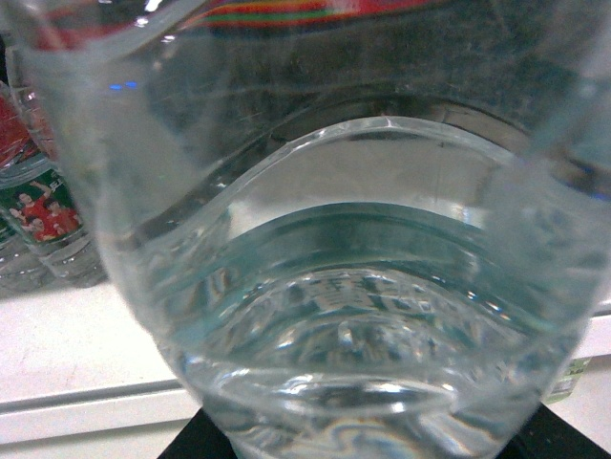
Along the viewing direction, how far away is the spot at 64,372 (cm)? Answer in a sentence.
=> The z-distance from the camera to the spot at 64,372 is 28.1 centimetres.
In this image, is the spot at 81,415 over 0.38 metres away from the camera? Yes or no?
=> No
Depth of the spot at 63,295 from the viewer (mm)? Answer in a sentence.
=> The spot at 63,295 appears at a camera distance of 338 millimetres.
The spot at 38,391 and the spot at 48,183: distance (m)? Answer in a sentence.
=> A string stretched from the spot at 38,391 to the spot at 48,183 would measure 0.150 metres.
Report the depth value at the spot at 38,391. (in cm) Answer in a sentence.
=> Seen from the camera, the spot at 38,391 lies at a depth of 27.2 centimetres.
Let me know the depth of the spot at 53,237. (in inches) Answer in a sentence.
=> The range from the camera to the spot at 53,237 is 12.1 inches.
